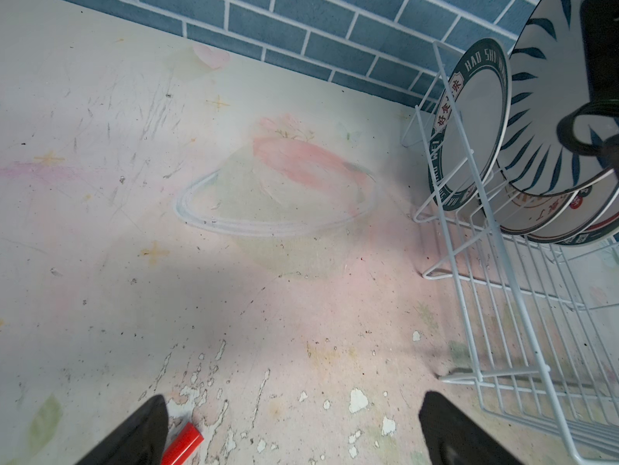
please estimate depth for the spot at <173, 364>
20.3 cm
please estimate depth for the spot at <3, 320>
17.7 cm
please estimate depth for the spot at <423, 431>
8.8 cm
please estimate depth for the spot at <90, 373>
18.0 cm
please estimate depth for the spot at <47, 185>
23.4 cm
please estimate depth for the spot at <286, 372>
23.0 cm
